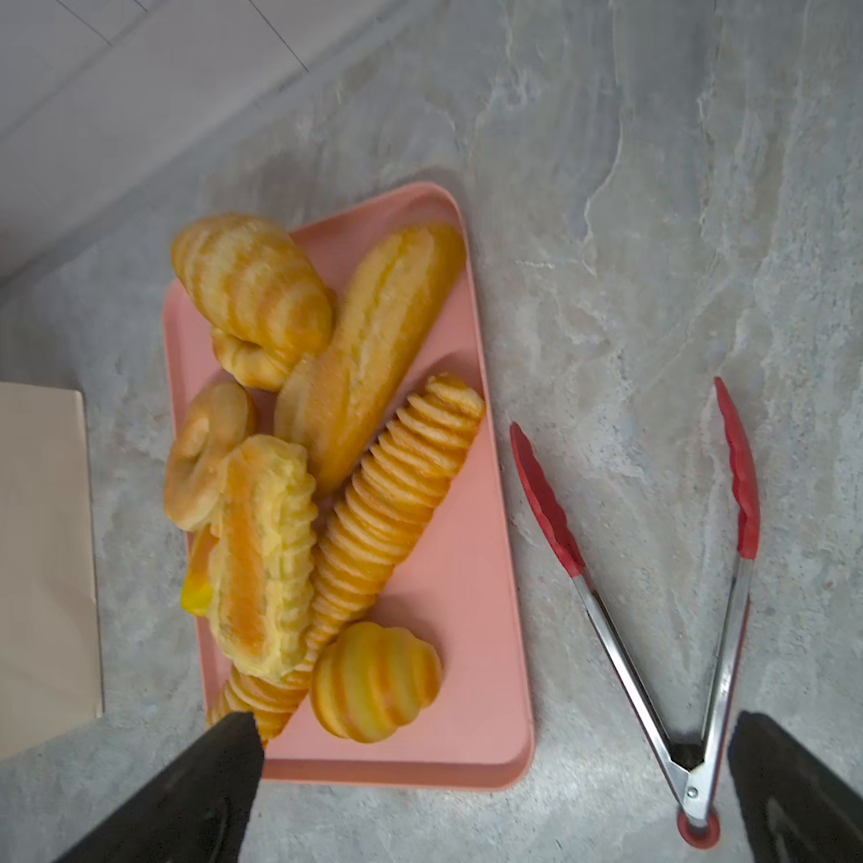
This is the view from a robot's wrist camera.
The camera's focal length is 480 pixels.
What's the distance from the claw tips to the pink tray @ 468,636? 24.3 cm
I need the distance from the fingertips to the bread @ 302,486. 23.4 cm
